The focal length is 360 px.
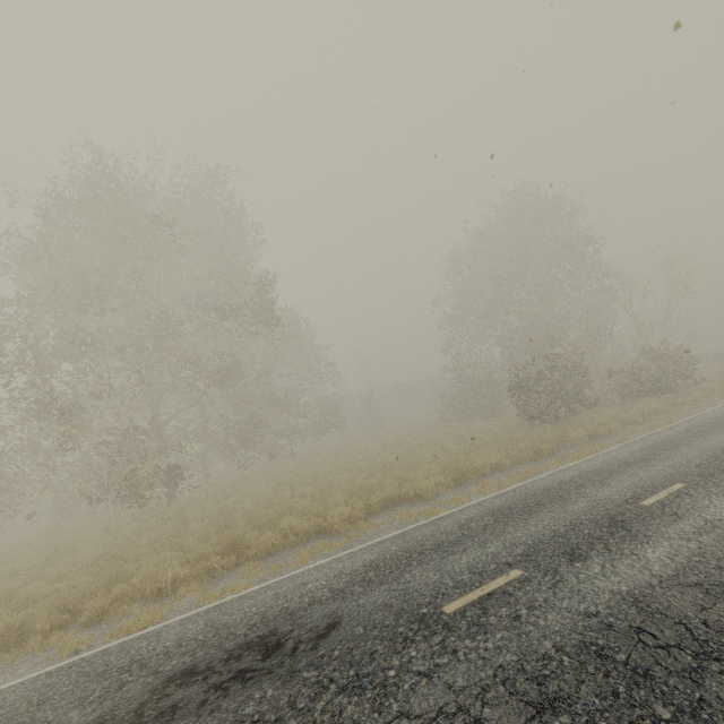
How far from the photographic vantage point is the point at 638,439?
42.7 feet

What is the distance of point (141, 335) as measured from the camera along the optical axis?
16.3 m

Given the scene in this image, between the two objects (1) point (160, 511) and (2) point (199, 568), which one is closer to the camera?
(2) point (199, 568)

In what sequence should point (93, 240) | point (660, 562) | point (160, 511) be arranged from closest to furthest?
point (660, 562) < point (93, 240) < point (160, 511)

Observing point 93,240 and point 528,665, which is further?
point 93,240

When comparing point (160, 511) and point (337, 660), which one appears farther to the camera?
point (160, 511)

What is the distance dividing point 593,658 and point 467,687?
53.6 inches

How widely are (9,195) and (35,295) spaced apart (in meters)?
6.49

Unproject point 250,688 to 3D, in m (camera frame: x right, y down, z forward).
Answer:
(-1.35, 3.95, 4.39)

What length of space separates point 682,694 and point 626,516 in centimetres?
418

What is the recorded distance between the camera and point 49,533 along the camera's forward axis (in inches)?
679

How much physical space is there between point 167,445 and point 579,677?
822 inches

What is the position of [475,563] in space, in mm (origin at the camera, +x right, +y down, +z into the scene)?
(1970, 3499, 6273)

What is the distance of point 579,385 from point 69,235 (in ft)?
88.4

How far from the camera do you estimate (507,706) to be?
3.46 metres

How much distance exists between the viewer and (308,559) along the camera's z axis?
8578 millimetres

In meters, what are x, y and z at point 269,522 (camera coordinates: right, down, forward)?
(-2.72, 4.72, 10.67)

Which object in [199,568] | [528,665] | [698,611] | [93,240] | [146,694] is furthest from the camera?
[93,240]

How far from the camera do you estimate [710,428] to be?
12172 mm

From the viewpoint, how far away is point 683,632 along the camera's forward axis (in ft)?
12.9

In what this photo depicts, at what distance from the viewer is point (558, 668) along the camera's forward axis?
3.79 metres

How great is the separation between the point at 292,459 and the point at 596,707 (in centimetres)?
2661

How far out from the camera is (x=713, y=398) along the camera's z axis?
19.0m
